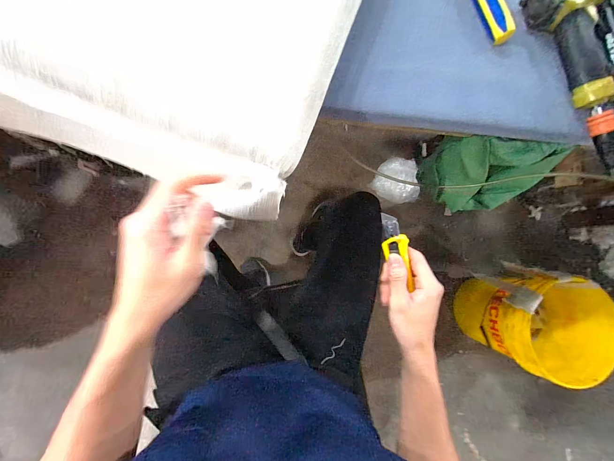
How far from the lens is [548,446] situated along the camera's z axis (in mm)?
1153

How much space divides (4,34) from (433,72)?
17.88 inches

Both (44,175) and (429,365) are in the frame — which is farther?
(44,175)

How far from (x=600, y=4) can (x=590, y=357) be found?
988 millimetres

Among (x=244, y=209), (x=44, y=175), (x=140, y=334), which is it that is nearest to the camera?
(x=140, y=334)

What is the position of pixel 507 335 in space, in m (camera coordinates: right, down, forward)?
(0.632, 0.331, 0.857)

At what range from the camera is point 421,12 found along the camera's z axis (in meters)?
0.357

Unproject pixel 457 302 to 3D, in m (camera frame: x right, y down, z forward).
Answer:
(0.649, 0.311, 1.177)

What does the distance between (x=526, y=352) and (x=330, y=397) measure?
72.2cm

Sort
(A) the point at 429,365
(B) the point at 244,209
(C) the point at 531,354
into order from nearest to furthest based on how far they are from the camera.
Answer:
(B) the point at 244,209 → (A) the point at 429,365 → (C) the point at 531,354

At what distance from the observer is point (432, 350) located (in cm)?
35.7

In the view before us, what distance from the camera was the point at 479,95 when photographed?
0.365 meters

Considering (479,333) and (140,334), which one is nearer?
(140,334)

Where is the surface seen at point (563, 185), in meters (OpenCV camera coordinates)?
(1.076, -0.191, 1.141)

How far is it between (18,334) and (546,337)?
1.896 meters

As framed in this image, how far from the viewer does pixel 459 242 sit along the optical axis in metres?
1.177

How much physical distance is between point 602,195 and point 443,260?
2.452ft

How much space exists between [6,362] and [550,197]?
2.160 m

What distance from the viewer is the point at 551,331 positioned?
97.1 cm

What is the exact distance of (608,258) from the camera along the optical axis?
50.24 inches

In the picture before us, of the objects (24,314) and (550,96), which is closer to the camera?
(550,96)

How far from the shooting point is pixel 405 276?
0.361m

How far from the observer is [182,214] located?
0.785 feet
